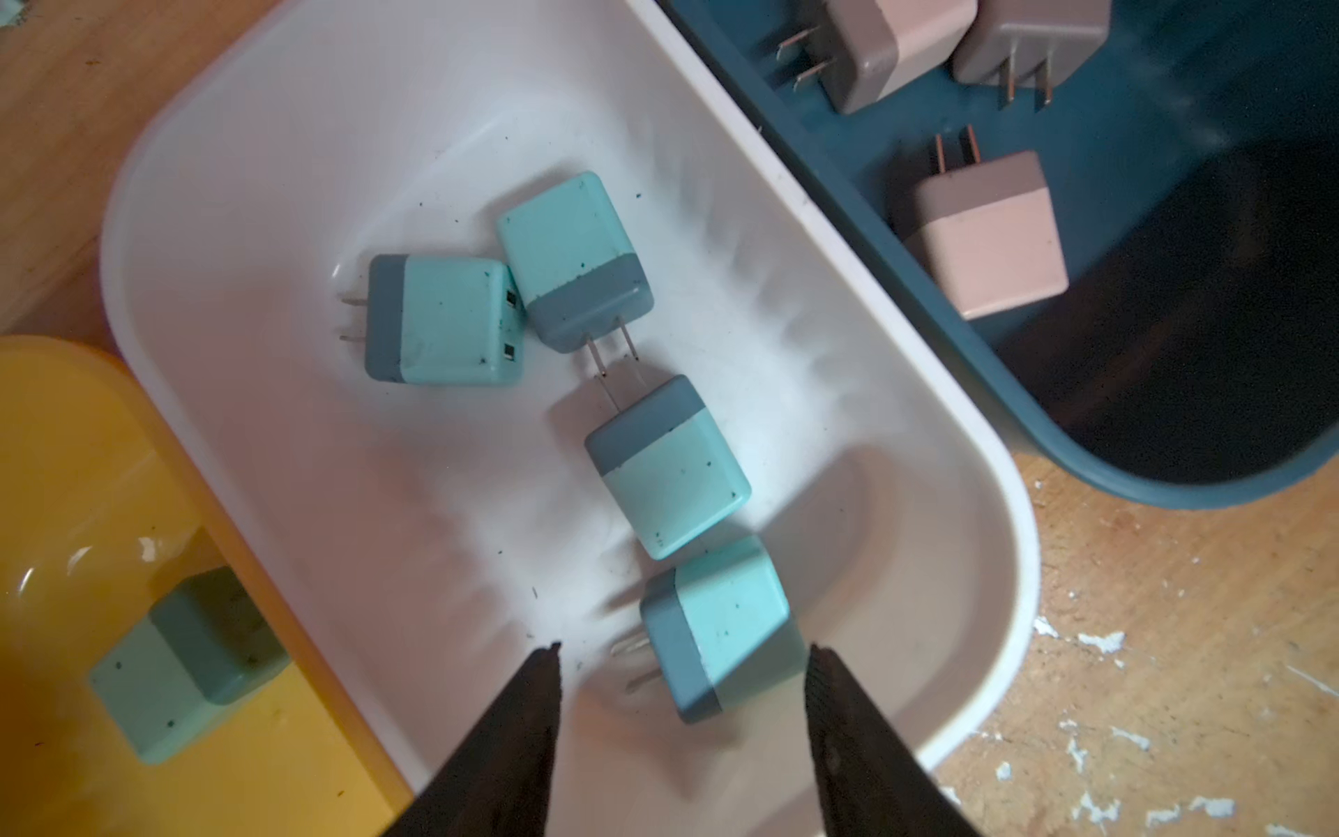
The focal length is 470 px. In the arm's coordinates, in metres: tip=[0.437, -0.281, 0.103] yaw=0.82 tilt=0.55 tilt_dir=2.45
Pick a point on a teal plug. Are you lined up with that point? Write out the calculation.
Teal plug: pixel (724, 622)
Where the gripper would land: (684, 585)
Error right in the picture: about 0.013 m
Error up in the picture: about -0.011 m
Picture right, in the arm's axes = (cos(yaw), sin(yaw)) = (cos(0.82), sin(0.82)) = (0.682, 0.731)
Picture up, in the arm's axes = (-sin(yaw), cos(yaw)) = (-0.731, 0.682)
Move = error right * picture right + error up * picture up = 0.013 * (0.682, 0.731) + (-0.011) * (-0.731, 0.682) = (0.017, 0.002) m
Target = tip + move = (0.437, -0.281) + (0.017, 0.002) = (0.454, -0.279) m
Distance to move = sqrt(0.017^2 + 0.002^2) = 0.017 m
Lined up (within 0.02 m)? 0.017 < 0.02, so yes
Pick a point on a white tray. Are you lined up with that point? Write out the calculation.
White tray: pixel (290, 109)
Where the gripper would land: (684, 585)
Error right in the picture: about -0.118 m
Error up in the picture: about 0.138 m
Picture right, in the arm's axes = (cos(yaw), sin(yaw)) = (cos(0.82), sin(0.82)) = (0.682, 0.731)
Picture up, in the arm's axes = (-sin(yaw), cos(yaw)) = (-0.731, 0.682)
Move = error right * picture right + error up * picture up = -0.118 * (0.682, 0.731) + 0.138 * (-0.731, 0.682) = (-0.181, 0.008) m
Target = tip + move = (0.437, -0.281) + (-0.181, 0.008) = (0.256, -0.273) m
Distance to move = sqrt((-0.181)^2 + 0.008^2) = 0.181 m
Lined up (within 0.02 m)? 0.181 >= 0.02, so no
